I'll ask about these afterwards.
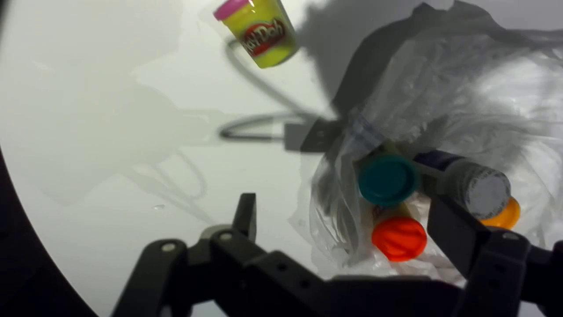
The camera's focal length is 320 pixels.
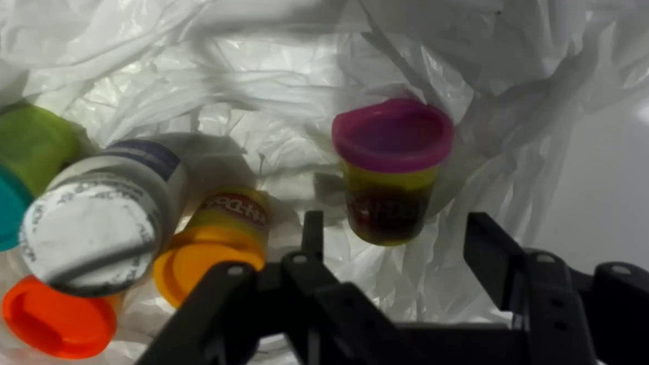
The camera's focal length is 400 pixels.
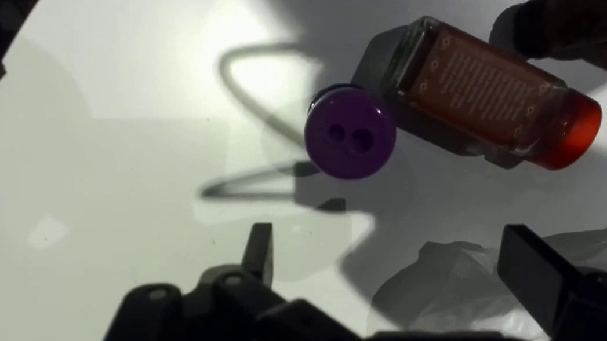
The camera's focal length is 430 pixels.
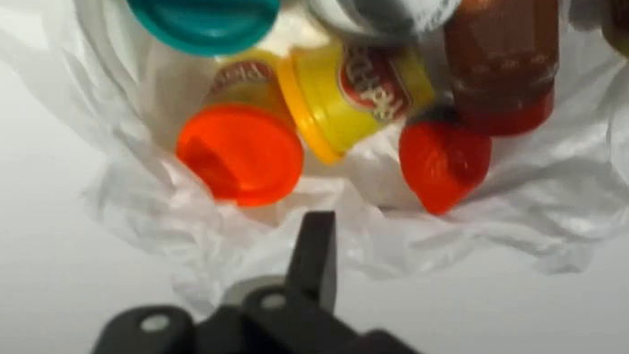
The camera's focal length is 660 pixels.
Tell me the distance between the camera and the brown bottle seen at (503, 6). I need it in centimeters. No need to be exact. Approx. 22 cm
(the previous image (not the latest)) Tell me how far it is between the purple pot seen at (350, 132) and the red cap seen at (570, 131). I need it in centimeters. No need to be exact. Approx. 11 cm
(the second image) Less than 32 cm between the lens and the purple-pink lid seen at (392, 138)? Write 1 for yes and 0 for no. 1
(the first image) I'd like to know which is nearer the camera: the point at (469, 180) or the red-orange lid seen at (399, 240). The point at (469, 180)
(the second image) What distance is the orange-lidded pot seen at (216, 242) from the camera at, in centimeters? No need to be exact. Approx. 17 cm
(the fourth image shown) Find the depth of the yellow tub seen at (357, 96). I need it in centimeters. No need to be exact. Approx. 27 cm
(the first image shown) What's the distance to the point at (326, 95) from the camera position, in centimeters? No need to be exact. Approx. 31 cm
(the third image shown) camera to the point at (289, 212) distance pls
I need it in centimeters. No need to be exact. Approx. 28 cm
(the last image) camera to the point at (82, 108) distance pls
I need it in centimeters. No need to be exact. Approx. 34 cm
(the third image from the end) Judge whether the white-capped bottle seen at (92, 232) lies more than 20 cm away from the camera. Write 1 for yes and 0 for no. 0
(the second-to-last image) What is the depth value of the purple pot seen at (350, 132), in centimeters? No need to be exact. Approx. 21 cm
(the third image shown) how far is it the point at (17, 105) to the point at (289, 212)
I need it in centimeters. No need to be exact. Approx. 18 cm
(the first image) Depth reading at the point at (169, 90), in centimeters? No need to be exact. Approx. 32 cm
